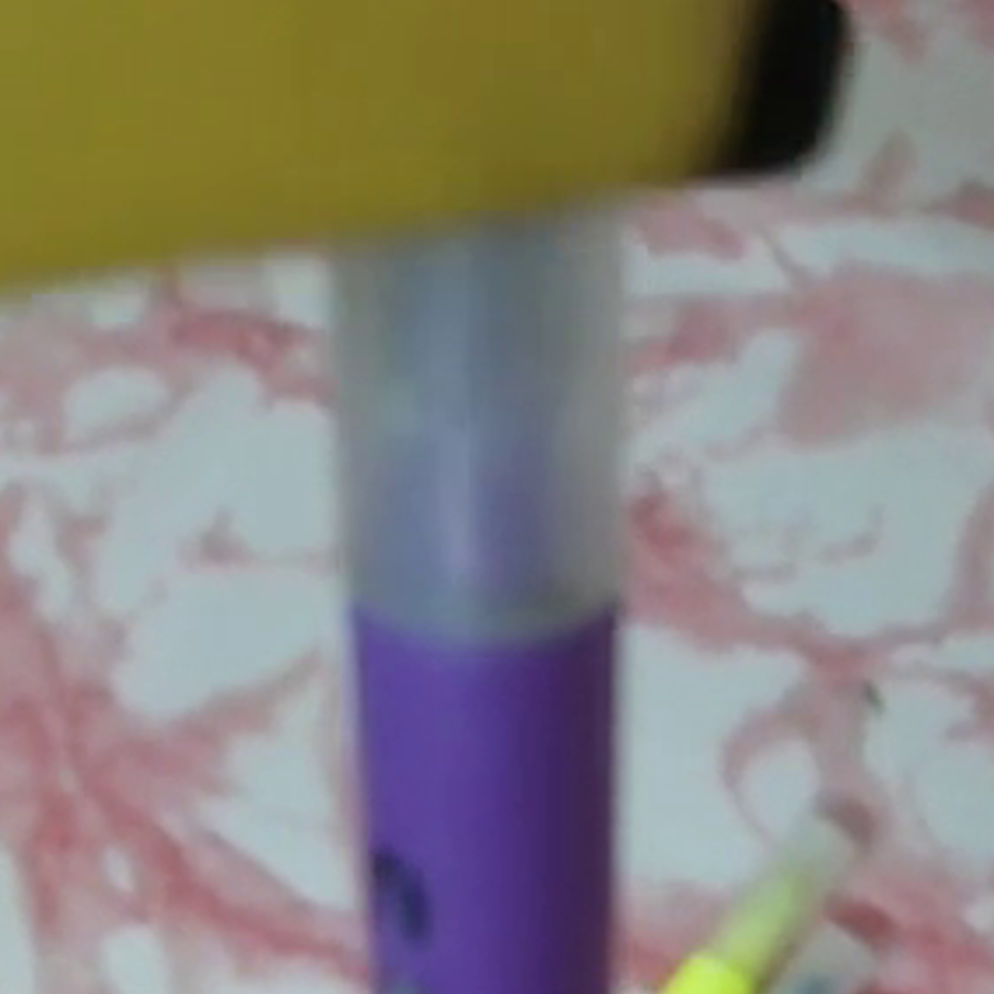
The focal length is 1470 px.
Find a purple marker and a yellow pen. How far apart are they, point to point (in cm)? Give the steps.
Purple marker: pixel (481, 337), depth ≈ 6.6 cm
Yellow pen: pixel (712, 988), depth ≈ 26.8 cm
Difference across the image ≈ 11.9 cm
Depth difference = 26.8 - 6.6 = 20.2 cm
Total distance = √(difference across the image² + depth difference²) = √(11.9² + 20.2²) = 23.4 cm
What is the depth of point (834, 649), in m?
0.312
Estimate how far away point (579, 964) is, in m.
0.075
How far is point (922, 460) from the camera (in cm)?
32.9
